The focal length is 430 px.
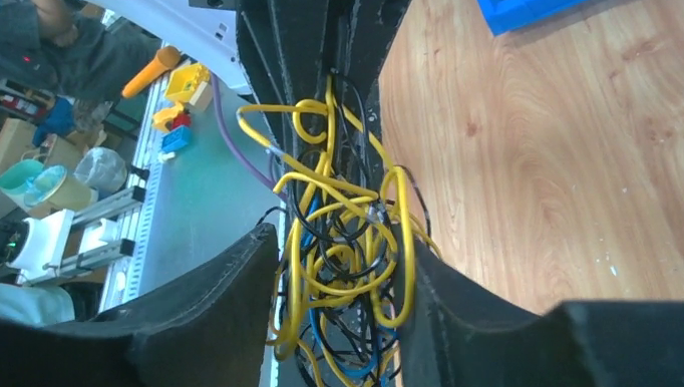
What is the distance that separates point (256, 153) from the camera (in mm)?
685

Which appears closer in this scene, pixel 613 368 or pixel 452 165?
pixel 613 368

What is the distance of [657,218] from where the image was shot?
0.341 meters

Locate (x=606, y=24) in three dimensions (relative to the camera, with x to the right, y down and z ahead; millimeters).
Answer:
(264, -169, 418)

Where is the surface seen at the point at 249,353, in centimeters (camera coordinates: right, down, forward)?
(-2.4, 4.1, 11.2)

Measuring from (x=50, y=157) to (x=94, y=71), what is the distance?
1.684 meters

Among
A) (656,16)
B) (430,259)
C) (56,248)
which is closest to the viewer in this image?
(430,259)

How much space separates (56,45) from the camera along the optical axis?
1468 mm

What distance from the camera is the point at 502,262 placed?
40.5 centimetres

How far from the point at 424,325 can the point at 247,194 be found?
0.607 metres

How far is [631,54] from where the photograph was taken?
394mm

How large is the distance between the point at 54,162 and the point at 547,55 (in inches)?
126.74

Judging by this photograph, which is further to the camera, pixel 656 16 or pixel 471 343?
pixel 656 16

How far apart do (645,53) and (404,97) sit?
0.842 feet

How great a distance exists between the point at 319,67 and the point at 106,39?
168.6 cm

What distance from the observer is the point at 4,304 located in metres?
0.880

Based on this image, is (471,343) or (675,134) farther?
(675,134)

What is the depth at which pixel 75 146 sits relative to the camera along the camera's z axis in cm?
302.6

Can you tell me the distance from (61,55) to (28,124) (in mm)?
2322

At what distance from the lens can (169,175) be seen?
828 millimetres

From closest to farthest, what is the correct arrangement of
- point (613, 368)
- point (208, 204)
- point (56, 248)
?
1. point (613, 368)
2. point (208, 204)
3. point (56, 248)

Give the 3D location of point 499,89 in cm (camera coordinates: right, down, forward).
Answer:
(17.4, -11.4, 46.7)

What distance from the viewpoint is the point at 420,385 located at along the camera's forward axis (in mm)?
89
